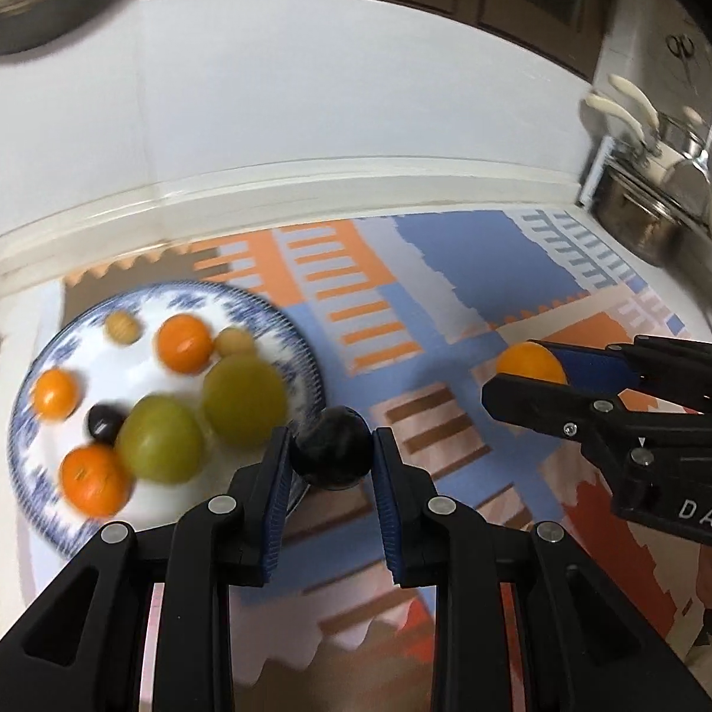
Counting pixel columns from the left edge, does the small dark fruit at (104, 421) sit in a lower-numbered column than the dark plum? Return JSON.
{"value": "yes"}
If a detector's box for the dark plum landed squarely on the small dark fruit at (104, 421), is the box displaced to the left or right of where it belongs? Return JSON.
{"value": "left"}
